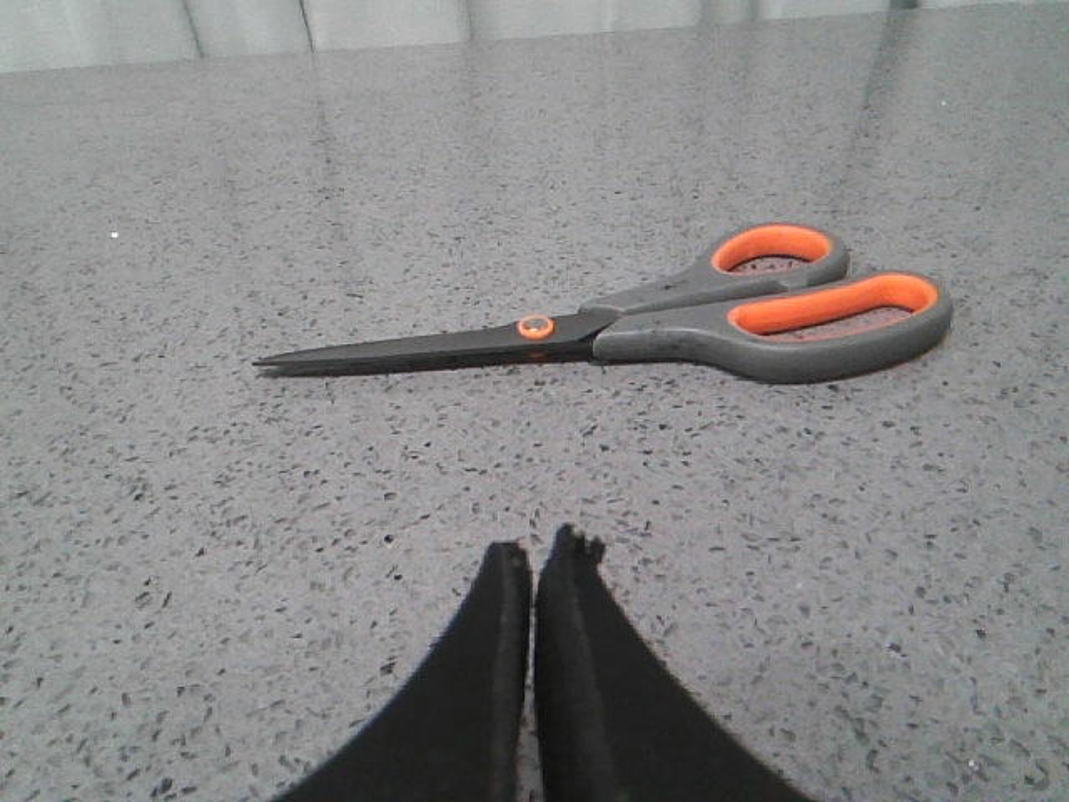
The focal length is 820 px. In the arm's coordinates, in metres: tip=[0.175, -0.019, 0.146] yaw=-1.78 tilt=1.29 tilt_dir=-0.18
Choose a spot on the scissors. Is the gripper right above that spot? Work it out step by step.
Scissors: at (765, 308)
Going straight down, the gripper lands at: (544, 761)
Error right in the image ≈ 0.066 m
Error up in the image ≈ 0.133 m
Image right, in the arm's axes = (cos(yaw), sin(yaw)) = (cos(-1.78), sin(-1.78)) = (-0.208, -0.978)
Image up, in the arm's axes = (-sin(yaw), cos(yaw)) = (0.978, -0.208)
Move = error right × image right + error up × image up = 0.066 × (-0.208, -0.978) + 0.133 × (0.978, -0.208) = (0.116, -0.092) m
Target = tip + move = (0.175, -0.019) + (0.116, -0.092) = (0.291, -0.111) m
Length of the move = √(0.116² + (-0.092)²) = 0.148 m
Lined up (within 0.02 m)? 0.148 ≥ 0.02, so no
